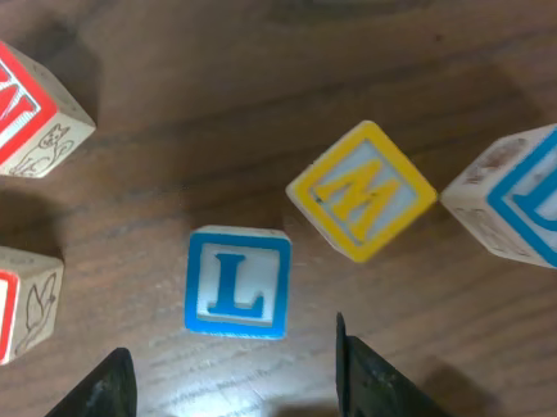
Input: If a vertical crop line were drawn between the block located at x=4, y=104 and the blue-faced cube located at x=238, y=255, which side, left or right, should you keep to retain the blue-faced cube located at x=238, y=255?
Output: right
Input: Starting above the blue-faced cube located at x=238, y=255, does the gripper need to move left in the image to reach the block located at x=4, y=104?
Output: yes
